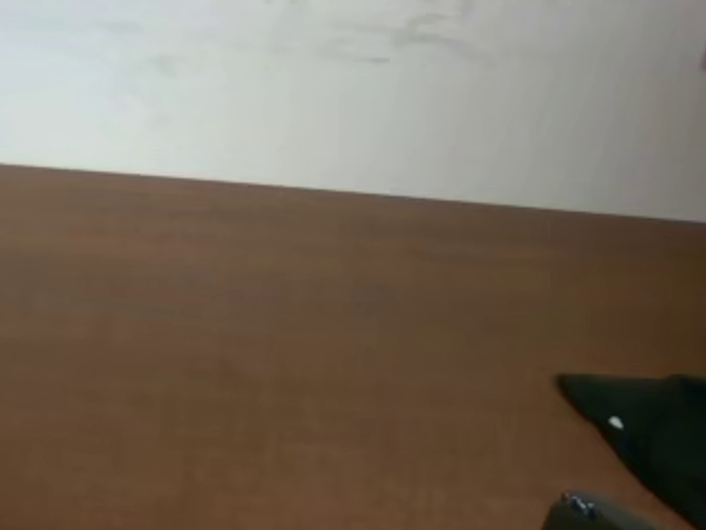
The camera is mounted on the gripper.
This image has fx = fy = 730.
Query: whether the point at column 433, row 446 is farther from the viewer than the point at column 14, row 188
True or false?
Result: false
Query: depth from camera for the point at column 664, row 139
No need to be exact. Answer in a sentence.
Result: The point at column 664, row 139 lies at roughly 646 mm from the camera.
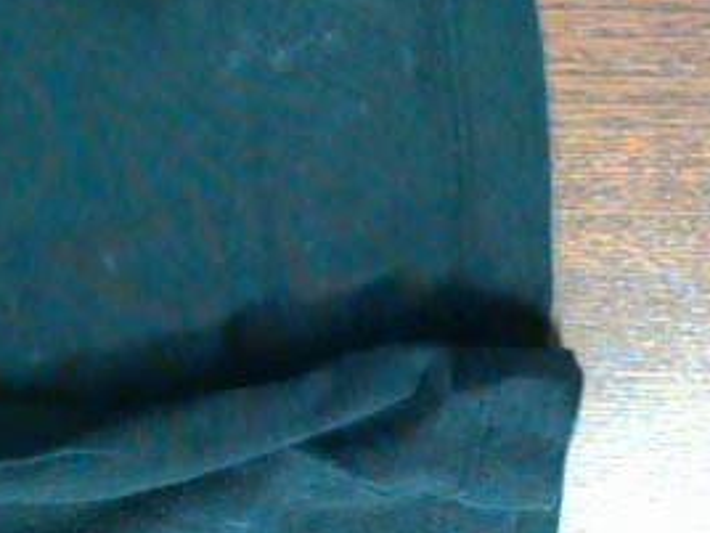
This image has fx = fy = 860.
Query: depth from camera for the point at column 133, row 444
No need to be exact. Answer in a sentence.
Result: The point at column 133, row 444 lies at roughly 237 mm from the camera.
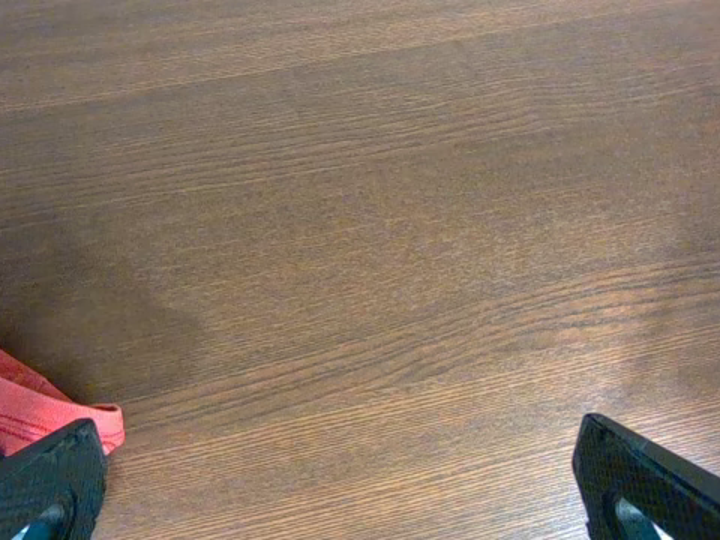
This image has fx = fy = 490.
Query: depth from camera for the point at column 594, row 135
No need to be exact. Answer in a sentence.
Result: The point at column 594, row 135 lies at roughly 404 mm from the camera.
